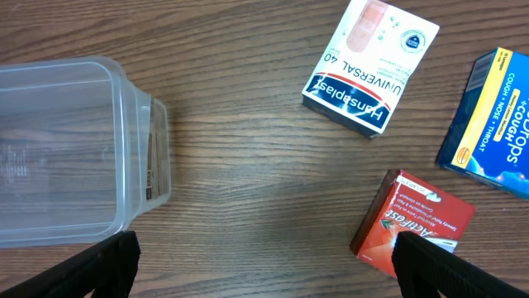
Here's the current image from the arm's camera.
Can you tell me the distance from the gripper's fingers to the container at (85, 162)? 28.2 centimeters
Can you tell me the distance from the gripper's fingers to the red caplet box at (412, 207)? 18.7 centimeters
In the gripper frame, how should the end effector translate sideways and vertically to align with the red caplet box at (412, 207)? 12.8 centimeters right, 7.0 centimeters down
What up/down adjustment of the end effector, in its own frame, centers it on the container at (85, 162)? 6.7 centimeters down
